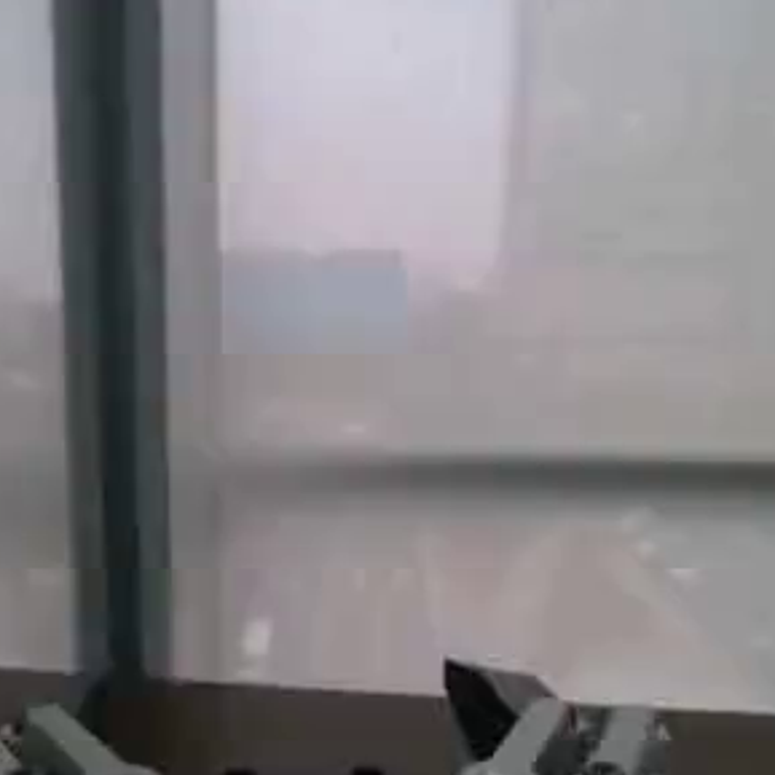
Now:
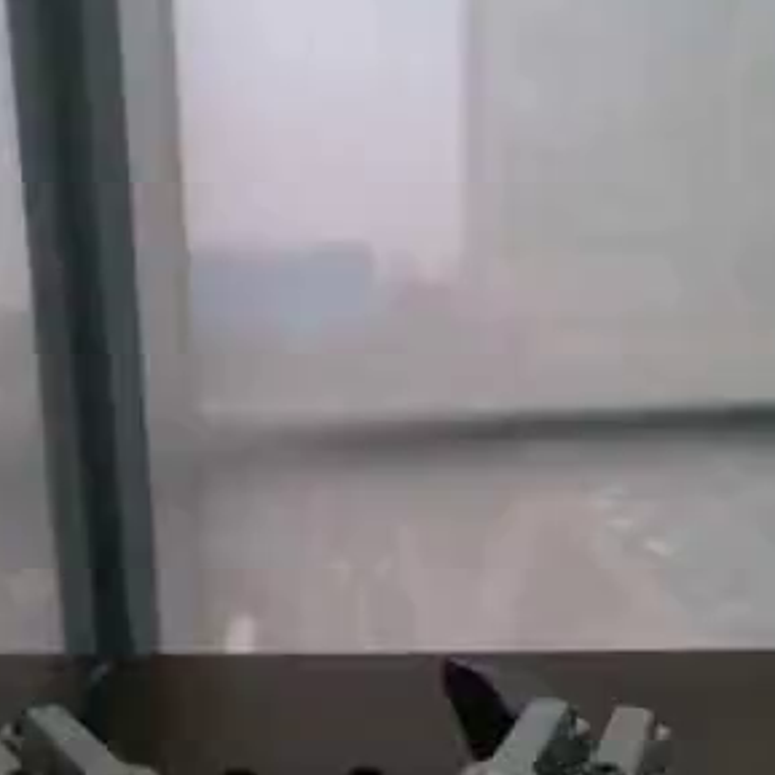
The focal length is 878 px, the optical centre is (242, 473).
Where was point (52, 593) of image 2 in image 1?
[70, 587]
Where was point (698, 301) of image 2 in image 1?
[735, 329]
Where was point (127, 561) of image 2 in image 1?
[145, 560]
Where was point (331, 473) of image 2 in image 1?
[352, 483]
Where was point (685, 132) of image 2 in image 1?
[731, 156]
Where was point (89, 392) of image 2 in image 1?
[116, 391]
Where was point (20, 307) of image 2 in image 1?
[49, 304]
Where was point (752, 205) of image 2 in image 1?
out of view
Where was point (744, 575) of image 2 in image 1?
[765, 607]
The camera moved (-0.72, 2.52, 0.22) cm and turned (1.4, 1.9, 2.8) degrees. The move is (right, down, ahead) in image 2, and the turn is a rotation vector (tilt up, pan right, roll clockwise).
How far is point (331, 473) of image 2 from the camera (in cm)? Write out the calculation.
In image 1: (352, 483)
Lens distortion: small
Corrected for the turn = (352, 483) rotated by (-1.4, -1.9, -2.8) degrees = (323, 500)
Shift in y = 500 - 473 = 27 px
Pixels from centre = 500 - 473 = 27 px
Depth = (focal length * move down - pixels from centre * move ahead) / shift = (878 * 2.52 - 27 * 0.22) / 27 = (2212.56 - 5.94) / 27 = 2206.62 / 27 = 81.7 cm
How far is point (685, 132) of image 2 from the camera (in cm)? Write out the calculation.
In image 1: (731, 156)
Lens distortion: small
Corrected for the turn = (731, 156) rotated by (-1.4, -1.9, -2.8) degrees = (675, 163)
Shift in y = 163 - 132 = 31 px
Pixels from centre = 163 - 473 = -310 px
Depth = (focal length * move down - pixels from centre * move ahead) / shift = (878 * 2.52 - (-310) * 0.22) / 31 = (2212.56 - (-68.2)) / 31 = 2280.76 / 31 = 73.6 cm
